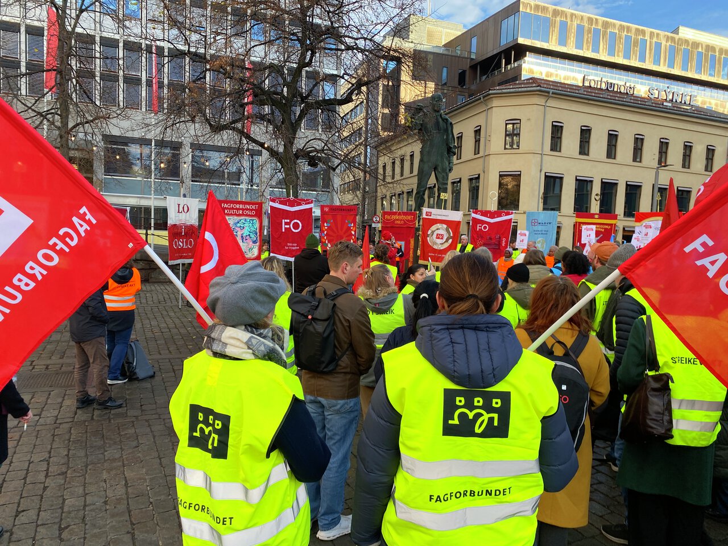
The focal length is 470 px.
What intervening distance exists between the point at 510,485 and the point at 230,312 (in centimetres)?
118

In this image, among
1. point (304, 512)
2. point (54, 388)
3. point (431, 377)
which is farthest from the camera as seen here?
point (54, 388)

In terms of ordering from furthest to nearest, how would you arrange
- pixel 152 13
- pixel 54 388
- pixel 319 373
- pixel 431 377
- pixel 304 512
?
1. pixel 152 13
2. pixel 54 388
3. pixel 319 373
4. pixel 304 512
5. pixel 431 377

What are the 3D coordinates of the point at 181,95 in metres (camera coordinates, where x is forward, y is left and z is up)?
(11.59, 4.48, 4.36)

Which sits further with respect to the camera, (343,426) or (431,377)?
(343,426)

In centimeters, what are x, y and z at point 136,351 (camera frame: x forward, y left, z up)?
(650, 313, -108)

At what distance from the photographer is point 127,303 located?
5.92 m

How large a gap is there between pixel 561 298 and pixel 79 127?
12389 mm

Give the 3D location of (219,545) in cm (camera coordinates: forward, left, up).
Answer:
(174, 53, -100)

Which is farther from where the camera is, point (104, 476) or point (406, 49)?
point (406, 49)

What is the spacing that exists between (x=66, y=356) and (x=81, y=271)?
6.87m

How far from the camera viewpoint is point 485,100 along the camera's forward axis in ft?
111

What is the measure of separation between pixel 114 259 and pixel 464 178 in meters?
36.2

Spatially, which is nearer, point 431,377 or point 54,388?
point 431,377

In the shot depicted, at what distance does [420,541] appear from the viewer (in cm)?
165

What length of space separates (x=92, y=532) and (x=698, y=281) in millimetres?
3843

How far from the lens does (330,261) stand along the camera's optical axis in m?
3.40

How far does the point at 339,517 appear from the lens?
10.6 ft

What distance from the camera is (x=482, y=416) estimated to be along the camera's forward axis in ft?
5.28

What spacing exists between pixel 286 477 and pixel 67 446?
3825 millimetres

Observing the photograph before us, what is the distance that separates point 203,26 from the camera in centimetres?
1144

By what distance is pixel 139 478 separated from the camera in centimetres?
394

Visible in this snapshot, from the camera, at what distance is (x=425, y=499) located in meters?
1.63
